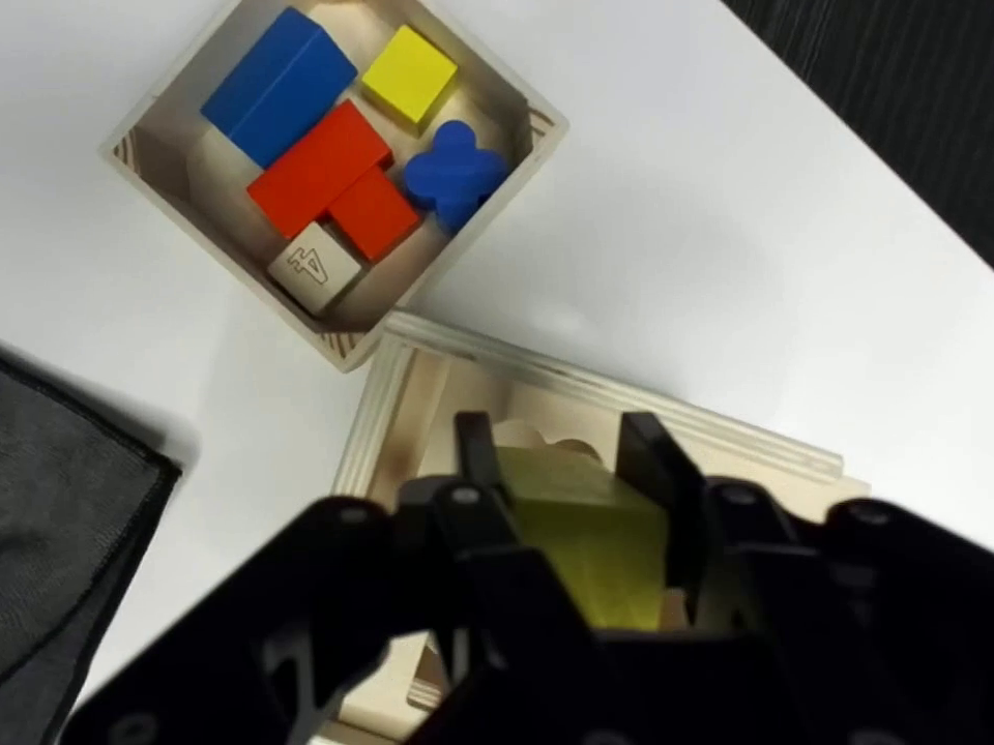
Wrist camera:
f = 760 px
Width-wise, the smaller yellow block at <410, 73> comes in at 1.2 inches.
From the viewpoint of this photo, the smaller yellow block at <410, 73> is 12.8 inches away.
